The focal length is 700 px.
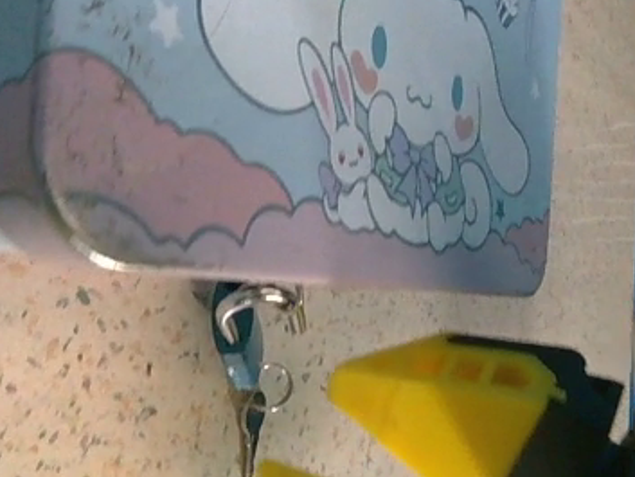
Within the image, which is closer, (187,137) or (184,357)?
(187,137)

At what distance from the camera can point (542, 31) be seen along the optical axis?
0.666 ft

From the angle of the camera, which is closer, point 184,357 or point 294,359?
point 184,357

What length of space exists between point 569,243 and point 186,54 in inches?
16.92

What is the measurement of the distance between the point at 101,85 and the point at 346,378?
14.6cm

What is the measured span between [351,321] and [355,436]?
45 mm

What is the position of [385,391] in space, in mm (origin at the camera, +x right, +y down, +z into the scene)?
(20, 45, 207)

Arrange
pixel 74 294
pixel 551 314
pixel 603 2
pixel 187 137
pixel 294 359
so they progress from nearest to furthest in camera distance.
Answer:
pixel 187 137, pixel 74 294, pixel 294 359, pixel 551 314, pixel 603 2

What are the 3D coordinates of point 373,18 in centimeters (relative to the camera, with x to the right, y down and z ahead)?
(1.0, -4.1, 13.3)

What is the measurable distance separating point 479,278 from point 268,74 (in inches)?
3.44

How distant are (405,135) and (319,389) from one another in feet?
0.428

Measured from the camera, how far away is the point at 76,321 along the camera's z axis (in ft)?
0.544

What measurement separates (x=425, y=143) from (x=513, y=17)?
59mm

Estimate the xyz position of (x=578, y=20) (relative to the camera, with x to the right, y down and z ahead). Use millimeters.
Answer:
(175, -146, 492)

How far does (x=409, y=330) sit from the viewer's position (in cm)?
30.2

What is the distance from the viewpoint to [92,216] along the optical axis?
0.083 m

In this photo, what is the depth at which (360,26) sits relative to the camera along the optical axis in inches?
5.09

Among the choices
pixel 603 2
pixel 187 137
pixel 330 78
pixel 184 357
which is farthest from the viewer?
pixel 603 2

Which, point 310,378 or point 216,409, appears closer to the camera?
point 216,409

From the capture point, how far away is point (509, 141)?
0.187 meters

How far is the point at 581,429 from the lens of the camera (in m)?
0.181

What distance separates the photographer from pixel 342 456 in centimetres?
26.1

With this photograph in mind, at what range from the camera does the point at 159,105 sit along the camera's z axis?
0.300 ft
